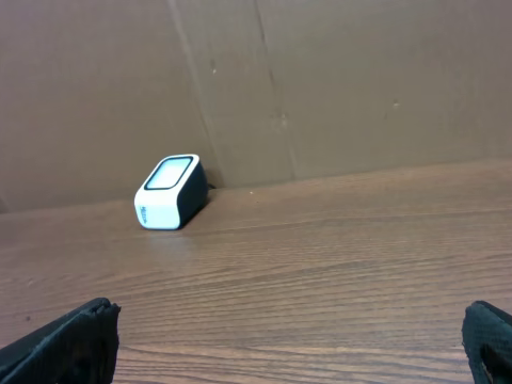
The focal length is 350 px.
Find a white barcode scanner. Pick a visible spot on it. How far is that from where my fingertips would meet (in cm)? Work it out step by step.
Where the fingertips would meet: at (298, 317), depth ≈ 9.5 cm
White barcode scanner: at (170, 198), depth ≈ 55.2 cm
Ahead = object depth − fingertip depth = 55.2 − 9.5 = 45.7 cm
Right of the fingertips ≈ -20.5 cm
Down from the fingertips ≈ -2.1 cm
Distance = √(ahead² + right² + down²) = √(45.7² + (-20.5)² + (-2.1)²) = 50.1 cm
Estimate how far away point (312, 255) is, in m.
0.43
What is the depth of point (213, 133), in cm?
65.7
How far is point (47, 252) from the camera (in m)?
0.59
